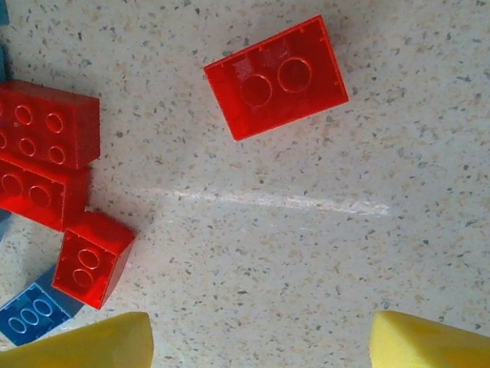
how do i move the hand so it points straight at the small red plastic brick at (42, 123), left/right and up/down
Report lengths in centimeters. 10.1 centimeters to the left and 2.4 centimeters up should do it.
Shift needed to aim at the small red lego at (282, 80), excluding any forward motion? Report lengths in centimeters. About 0.9 centimeters to the right and 4.8 centimeters up.
tcp to the small red lego at (282, 80) along the approach axis, how far
Report lengths in centimeters. Around 7.7 centimeters to go.
Along the gripper's axis, how far is the small red plastic brick at (42, 123) ahead of the jaws? Report lengths in centimeters. Estimated 10.1 centimeters.
